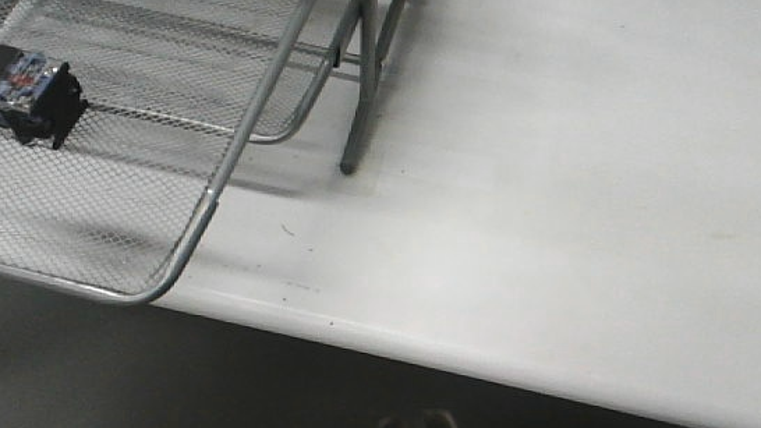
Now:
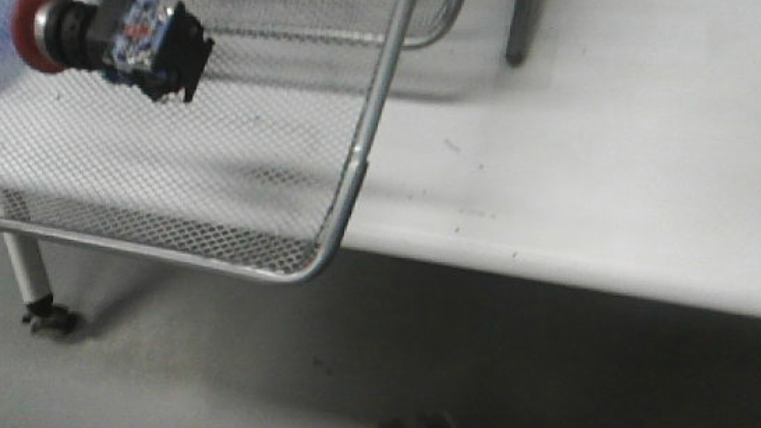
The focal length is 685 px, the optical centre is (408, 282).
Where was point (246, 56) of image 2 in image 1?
[111, 135]
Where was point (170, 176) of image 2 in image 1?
[10, 229]
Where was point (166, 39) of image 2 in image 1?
[48, 90]
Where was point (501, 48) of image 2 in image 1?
[336, 159]
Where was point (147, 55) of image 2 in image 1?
[27, 100]
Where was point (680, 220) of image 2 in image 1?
[467, 305]
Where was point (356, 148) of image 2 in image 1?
[208, 191]
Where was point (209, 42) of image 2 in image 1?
[84, 103]
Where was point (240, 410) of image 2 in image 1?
out of view
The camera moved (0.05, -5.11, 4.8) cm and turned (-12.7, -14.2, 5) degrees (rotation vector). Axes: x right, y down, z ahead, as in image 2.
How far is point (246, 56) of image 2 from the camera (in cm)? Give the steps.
Match in image 1: (111, 135)
Lens distortion: small
Corrected for the turn = (111, 135) rotated by (12.7, 14.2, -5) degrees = (266, 3)
Parallax in y = 3 − 56 = -53 px
Pixels from centre = 3 − 282 = -279 px
Depth = (focal length × move down − pixels from centre × move ahead) ÷ parallax = (685 × (-5.11) − (-279) × 4.8) ÷ (-53) = (-3500.35 − (-1339.2)) ÷ (-53) = -2161.15 ÷ (-53) = 40.8 cm
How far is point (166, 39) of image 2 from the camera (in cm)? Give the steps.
Match in image 1: (48, 90)
Lens distortion: small
Corrected for the turn = (48, 90) rotated by (12.7, 14.2, -5) degrees = (203, -33)
Parallax in y = -33 − 39 = -72 px
Pixels from centre = -33 − 282 = -315 px
Depth = (focal length × move down − pixels from centre × move ahead) ÷ parallax = (685 × (-5.11) − (-315) × 4.8) ÷ (-72) = (-3500.35 − (-1512)) ÷ (-72) = -1988.35 ÷ (-72) = 27.6 cm
